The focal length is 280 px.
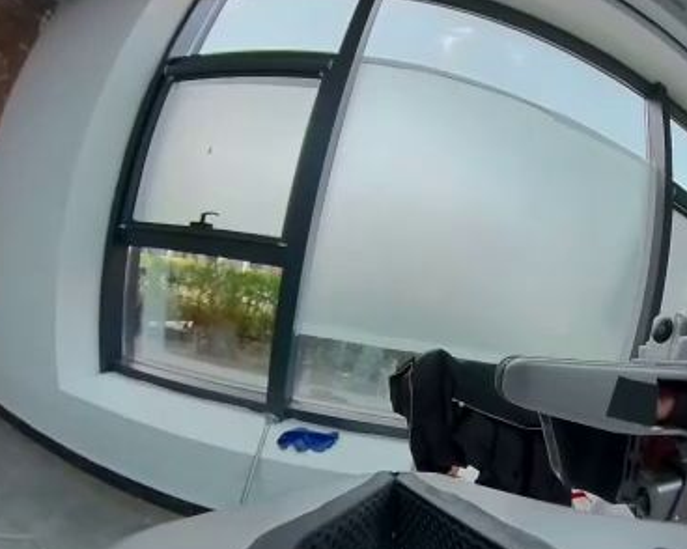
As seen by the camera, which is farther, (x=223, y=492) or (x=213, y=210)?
(x=213, y=210)

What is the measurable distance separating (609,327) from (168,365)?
218.9 cm

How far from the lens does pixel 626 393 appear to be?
7.1 centimetres

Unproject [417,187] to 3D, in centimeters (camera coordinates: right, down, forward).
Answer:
(29.5, -36.9, 114.7)

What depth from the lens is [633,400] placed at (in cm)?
6.7

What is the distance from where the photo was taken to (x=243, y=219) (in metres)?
1.171

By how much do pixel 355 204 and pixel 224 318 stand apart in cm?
75.1

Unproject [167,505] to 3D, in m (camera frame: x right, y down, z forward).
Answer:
(-0.754, 0.853, 0.818)

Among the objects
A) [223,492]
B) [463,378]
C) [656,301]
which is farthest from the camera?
[656,301]

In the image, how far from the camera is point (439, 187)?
1.136 metres

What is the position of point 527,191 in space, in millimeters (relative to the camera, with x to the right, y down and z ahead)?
(790, -404, 1089)

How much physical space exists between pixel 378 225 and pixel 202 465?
1127 millimetres

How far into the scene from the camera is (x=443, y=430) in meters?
0.580

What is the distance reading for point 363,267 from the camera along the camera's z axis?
1.152 meters

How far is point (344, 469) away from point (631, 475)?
90.9 centimetres

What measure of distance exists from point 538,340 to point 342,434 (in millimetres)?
958

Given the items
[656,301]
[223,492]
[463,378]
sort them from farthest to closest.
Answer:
[656,301] → [223,492] → [463,378]

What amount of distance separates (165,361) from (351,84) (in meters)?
1.526

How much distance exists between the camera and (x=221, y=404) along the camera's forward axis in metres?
1.114

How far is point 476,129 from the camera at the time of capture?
1137 mm

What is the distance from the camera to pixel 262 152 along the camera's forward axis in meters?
1.182

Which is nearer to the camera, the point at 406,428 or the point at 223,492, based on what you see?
the point at 223,492

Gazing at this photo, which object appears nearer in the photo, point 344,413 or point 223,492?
point 223,492
